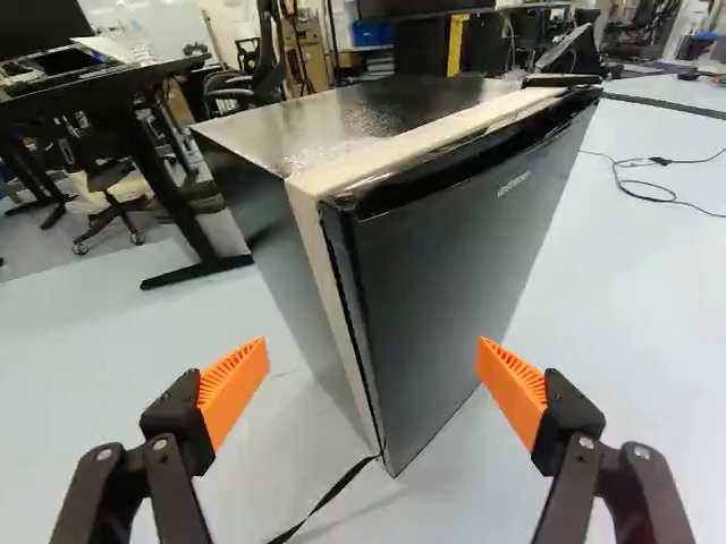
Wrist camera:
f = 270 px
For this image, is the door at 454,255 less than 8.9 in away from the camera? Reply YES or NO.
NO.
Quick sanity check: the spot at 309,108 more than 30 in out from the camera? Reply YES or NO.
NO.
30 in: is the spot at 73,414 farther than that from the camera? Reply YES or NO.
YES.
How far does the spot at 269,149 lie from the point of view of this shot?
11.6 in.
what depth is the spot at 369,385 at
15.1 in.
